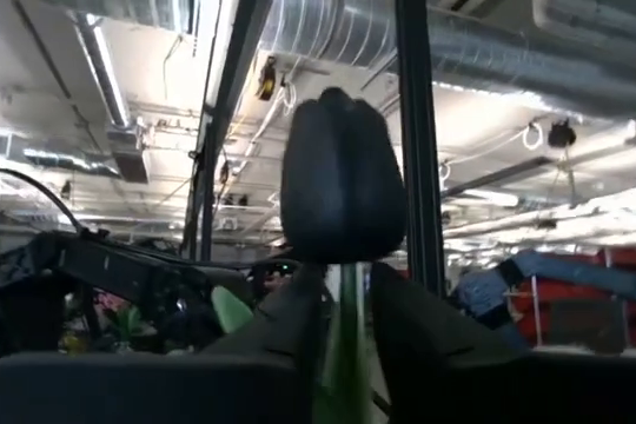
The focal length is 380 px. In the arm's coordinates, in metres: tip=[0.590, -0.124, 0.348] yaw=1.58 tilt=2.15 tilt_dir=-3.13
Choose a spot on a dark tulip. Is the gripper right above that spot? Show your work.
Dark tulip: pixel (335, 194)
Where the gripper would land: (351, 352)
Offset right in the picture ≈ -0.005 m
Offset up in the picture ≈ -0.016 m, after correcting for the viewing angle (in raw pixels, the point is above the landing spot)
Picture right, in the arm's axes = (cos(yaw), sin(yaw)) = (cos(1.58), sin(1.58)) = (-0.009, 1.000)
Picture up, in the arm's axes = (-sin(yaw), cos(yaw)) = (-1.000, -0.009)
Move = offset right × picture right + offset up × picture up = -0.005 × (-0.009, 1.000) + (-0.016) × (-1.000, -0.009) = (0.016, -0.005) m
Target = tip + move = (0.590, -0.124) + (0.016, -0.005) = (0.606, -0.129) m
Length of the move = √(0.016² + (-0.005)²) = 0.017 m
Lined up (within 0.02 m)? 0.017 < 0.02, so yes
